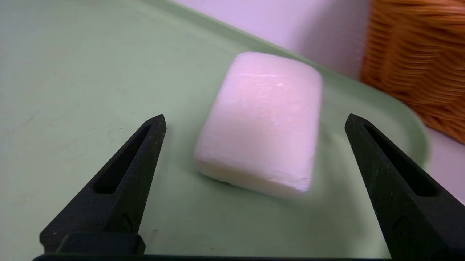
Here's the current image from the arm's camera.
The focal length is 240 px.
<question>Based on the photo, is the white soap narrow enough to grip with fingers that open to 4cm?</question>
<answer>No.</answer>
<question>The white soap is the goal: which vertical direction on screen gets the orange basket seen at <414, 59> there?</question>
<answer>Down.</answer>
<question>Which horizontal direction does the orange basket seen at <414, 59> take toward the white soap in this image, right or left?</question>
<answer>Left.</answer>
